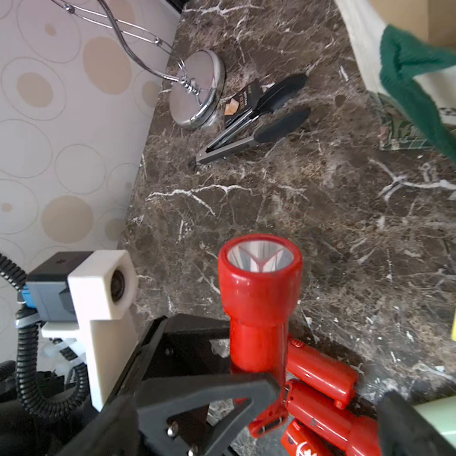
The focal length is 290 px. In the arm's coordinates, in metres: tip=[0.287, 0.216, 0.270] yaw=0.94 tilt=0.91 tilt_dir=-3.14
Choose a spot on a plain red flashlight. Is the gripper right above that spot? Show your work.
Plain red flashlight: at (260, 259)
Going straight down, the gripper lands at: (413, 347)
Gap right in the picture ~ -0.034 m
Gap up in the picture ~ 0.057 m
Picture right, in the arm's axes = (cos(yaw), sin(yaw)) = (cos(0.94), sin(0.94)) = (0.590, 0.808)
Picture up, in the arm's axes = (-sin(yaw), cos(yaw)) = (-0.808, 0.590)
Move = gap right * picture right + gap up * picture up = -0.034 * (0.590, 0.808) + 0.057 * (-0.808, 0.590) = (-0.066, 0.006) m
Target = tip + move = (0.287, 0.216) + (-0.066, 0.006) = (0.221, 0.222) m
Length of the move = sqrt((-0.066)**2 + 0.006**2) = 0.066 m
Lined up (within 0.02 m)? 0.066 >= 0.02, so no
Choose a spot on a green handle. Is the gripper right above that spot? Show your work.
Green handle: at (410, 58)
Going straight down, the gripper lands at: (413, 347)
Gap right in the picture ~ 0.050 m
Gap up in the picture ~ 0.130 m
Picture right, in the arm's axes = (cos(yaw), sin(yaw)) = (cos(0.94), sin(0.94)) = (0.590, 0.808)
Picture up, in the arm's axes = (-sin(yaw), cos(yaw)) = (-0.808, 0.590)
Move = gap right * picture right + gap up * picture up = 0.050 * (0.590, 0.808) + 0.130 * (-0.808, 0.590) = (-0.076, 0.117) m
Target = tip + move = (0.287, 0.216) + (-0.076, 0.117) = (0.211, 0.333) m
Length of the move = sqrt((-0.076)**2 + 0.117**2) = 0.140 m
Lined up (within 0.02 m)? 0.140 >= 0.02, so no
